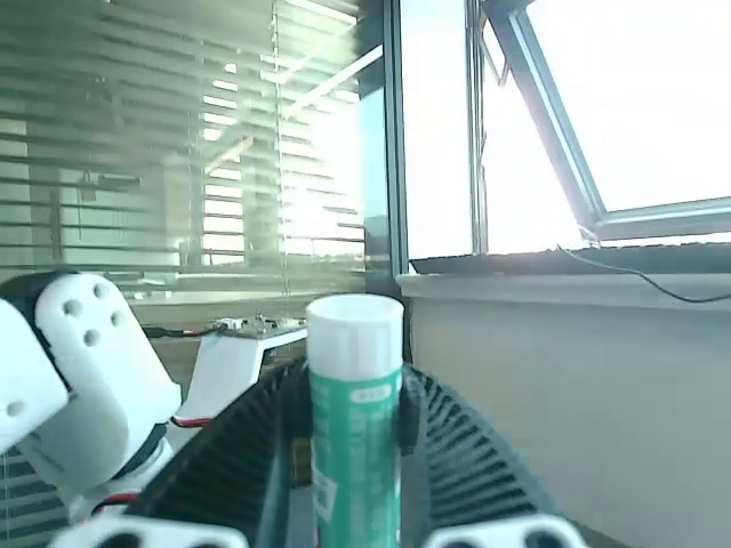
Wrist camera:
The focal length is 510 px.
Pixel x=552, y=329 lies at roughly 55.8 centimeters from the camera.
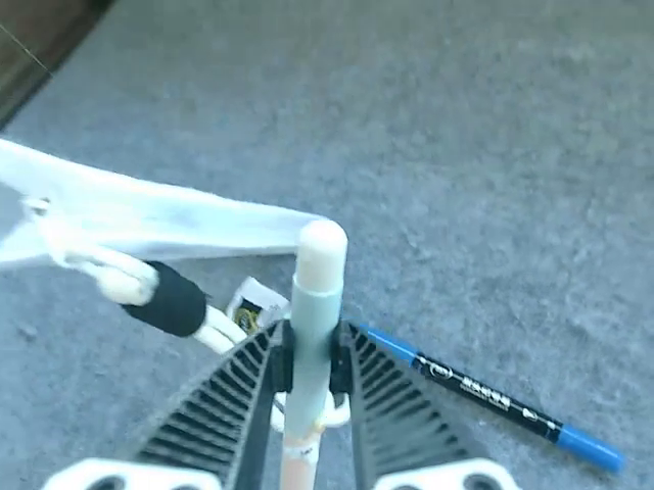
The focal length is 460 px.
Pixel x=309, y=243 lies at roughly 11.3 centimeters from the camera.
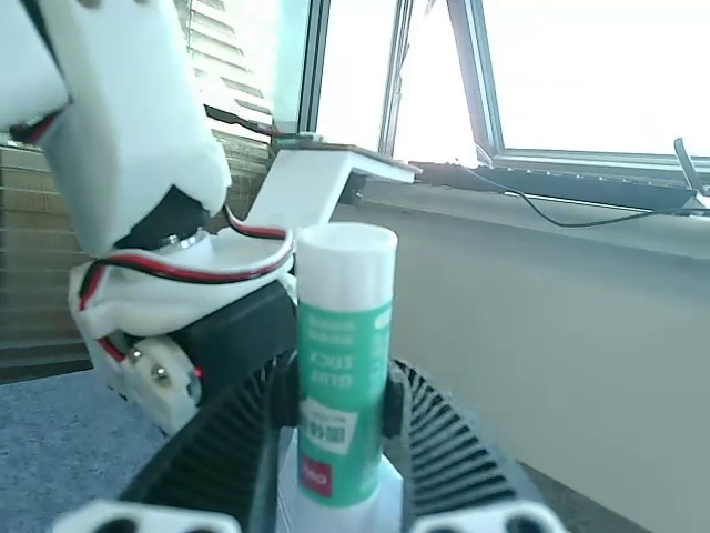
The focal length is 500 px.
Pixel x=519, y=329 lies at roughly 53.3 centimeters from the camera.
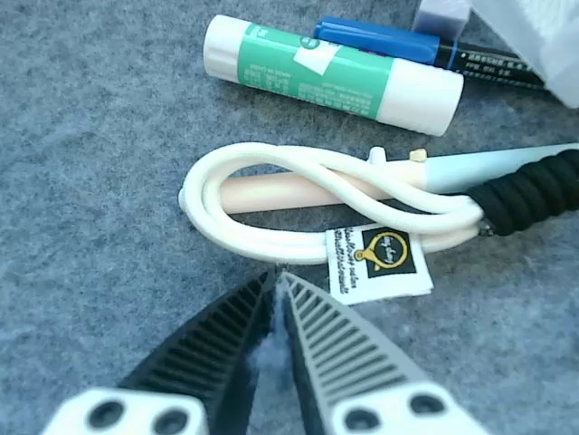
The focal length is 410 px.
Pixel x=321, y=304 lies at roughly 10.5 centimeters from the camera.
